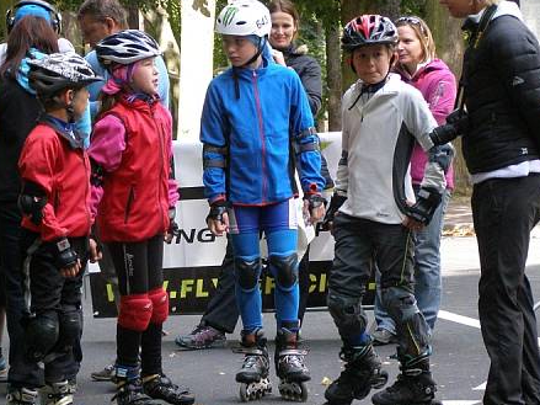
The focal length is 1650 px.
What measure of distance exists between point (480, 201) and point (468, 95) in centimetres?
47

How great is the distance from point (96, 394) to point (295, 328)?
1.24 m

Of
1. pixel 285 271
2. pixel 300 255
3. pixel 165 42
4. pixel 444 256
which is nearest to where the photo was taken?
pixel 285 271

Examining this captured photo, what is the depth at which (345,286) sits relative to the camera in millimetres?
7655

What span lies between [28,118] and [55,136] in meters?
1.20

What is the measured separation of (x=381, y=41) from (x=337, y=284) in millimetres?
1161

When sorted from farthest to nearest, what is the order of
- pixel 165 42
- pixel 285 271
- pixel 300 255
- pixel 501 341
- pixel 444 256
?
pixel 165 42 > pixel 444 256 > pixel 300 255 > pixel 285 271 > pixel 501 341

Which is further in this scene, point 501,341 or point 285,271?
point 285,271

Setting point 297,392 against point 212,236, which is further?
point 212,236

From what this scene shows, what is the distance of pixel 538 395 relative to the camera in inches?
295

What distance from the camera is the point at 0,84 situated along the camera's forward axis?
8455mm

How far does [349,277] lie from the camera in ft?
25.1

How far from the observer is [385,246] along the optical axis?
7647 millimetres

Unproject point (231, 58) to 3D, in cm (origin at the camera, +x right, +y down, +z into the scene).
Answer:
(-20, -75, 862)

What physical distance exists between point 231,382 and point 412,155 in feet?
6.15

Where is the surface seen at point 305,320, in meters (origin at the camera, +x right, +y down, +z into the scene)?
(0.26, 0.85, 11.91)

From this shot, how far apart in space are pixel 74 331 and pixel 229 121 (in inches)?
72.9

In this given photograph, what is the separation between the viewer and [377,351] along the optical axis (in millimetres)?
10138

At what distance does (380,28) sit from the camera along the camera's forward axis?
306 inches

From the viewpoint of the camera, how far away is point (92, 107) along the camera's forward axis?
963 cm

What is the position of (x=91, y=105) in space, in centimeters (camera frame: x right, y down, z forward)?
(-104, -57, 957)

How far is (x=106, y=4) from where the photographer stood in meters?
9.32

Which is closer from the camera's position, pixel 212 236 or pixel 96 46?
pixel 96 46
